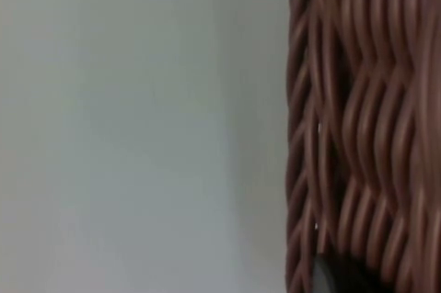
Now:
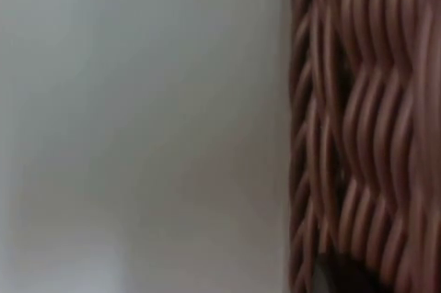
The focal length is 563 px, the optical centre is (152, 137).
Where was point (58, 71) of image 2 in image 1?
out of view
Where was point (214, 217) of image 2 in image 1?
[22, 67]
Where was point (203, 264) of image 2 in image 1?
[22, 96]
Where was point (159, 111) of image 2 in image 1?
out of view
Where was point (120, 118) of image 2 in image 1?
out of view
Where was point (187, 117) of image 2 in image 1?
out of view
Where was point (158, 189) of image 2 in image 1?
out of view
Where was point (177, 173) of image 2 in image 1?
out of view
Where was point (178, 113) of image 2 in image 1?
out of view
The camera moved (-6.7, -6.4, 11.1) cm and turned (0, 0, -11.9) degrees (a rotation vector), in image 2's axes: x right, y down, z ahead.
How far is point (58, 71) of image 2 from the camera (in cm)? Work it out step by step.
Same point in image 1: out of view, so can't triangulate
Estimated depth: about 12.6 cm
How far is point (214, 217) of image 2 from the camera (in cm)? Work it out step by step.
Same point in image 1: (22, 67)
Lens distortion: small
With the camera's turn undone = (22, 67) rotated by (0, 0, 11.9) degrees = (39, 42)
Parallax in x = 39 - 214 = -175 px
Pixels from centre = 39 - 152 = -113 px
Depth = (focal length * move right - pixels from centre * move ahead) / parallax = (563 * (-6.7) - (-113) * 11.1) / (-175) = (-3772.1 - (-1254.3)) / (-175) = -2517.8 / (-175) = 14.4 cm
